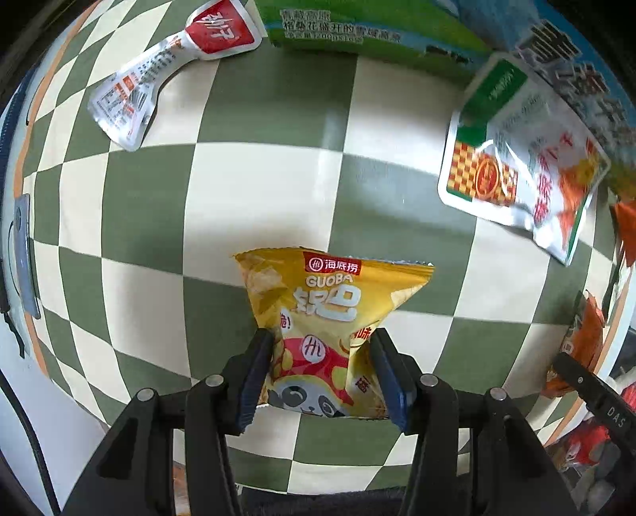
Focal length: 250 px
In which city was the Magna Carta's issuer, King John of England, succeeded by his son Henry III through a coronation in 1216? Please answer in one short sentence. Henry III was crowned in Gloucester in 1216.
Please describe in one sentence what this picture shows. A black two-fingered gripper is positioned around a packaged snack on a green and white checkered surface, with several other colourful food packages lying nearby.
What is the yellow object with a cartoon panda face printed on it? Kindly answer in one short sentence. It is a packet of Guoba snacks.
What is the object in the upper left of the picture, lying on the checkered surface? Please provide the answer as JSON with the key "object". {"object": "white and red food packet"}
what depth is the yellow Guoba packet at (332,317) at
In centimeters, please. A rough figure will do. Format: JSON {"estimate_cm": 9}
